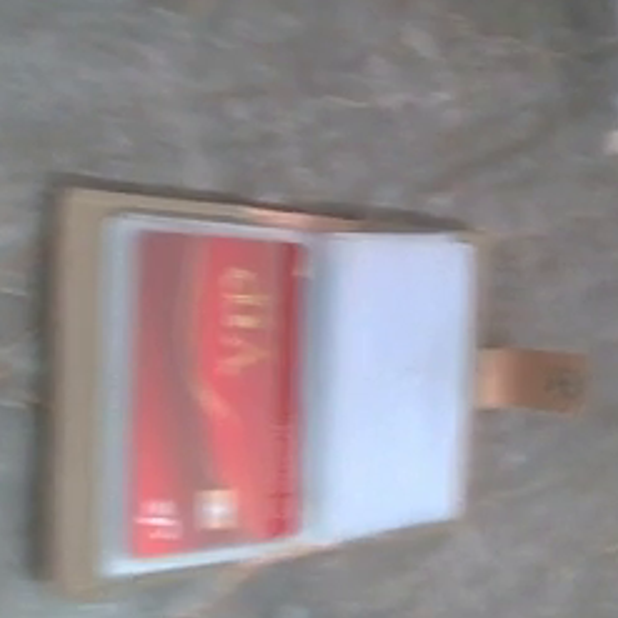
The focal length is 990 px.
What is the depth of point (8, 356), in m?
0.24
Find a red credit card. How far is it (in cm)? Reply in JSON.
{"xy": [213, 429], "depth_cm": 27.0}
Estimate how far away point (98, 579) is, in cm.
25.2
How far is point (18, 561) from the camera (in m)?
0.25
